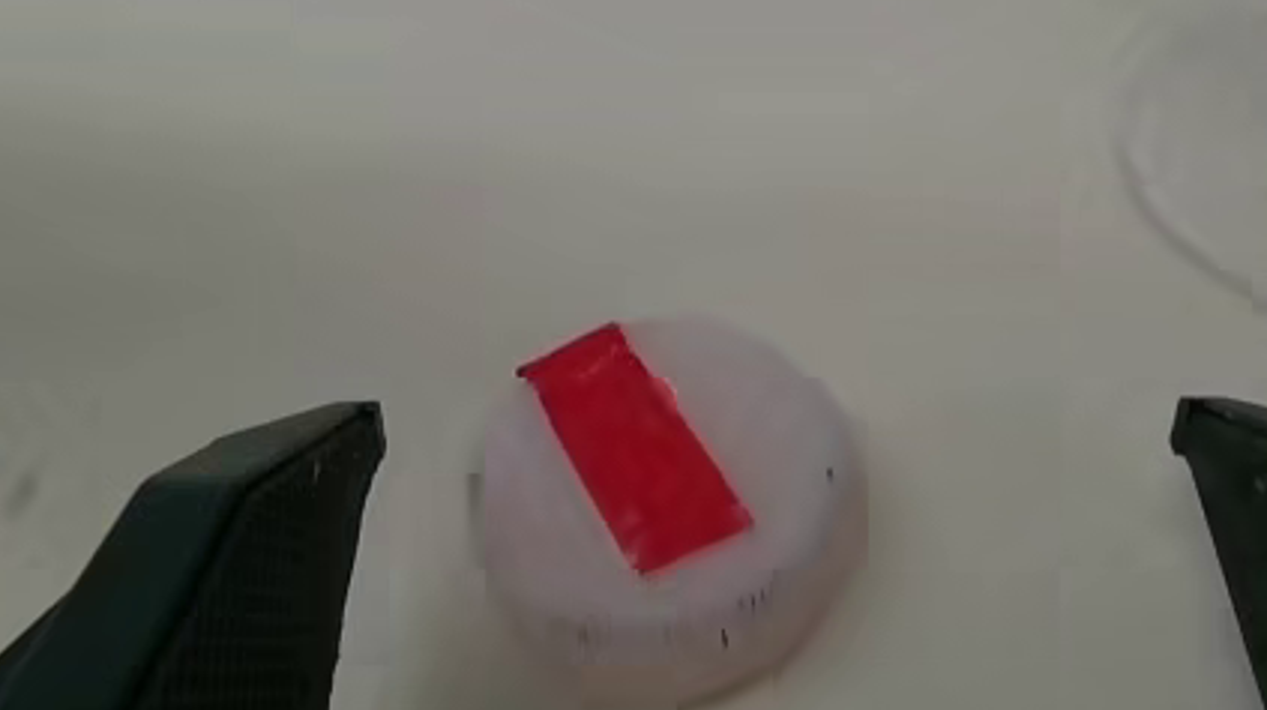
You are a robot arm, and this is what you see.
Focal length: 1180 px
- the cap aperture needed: 3.7 centimeters
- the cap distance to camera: 10.8 centimeters
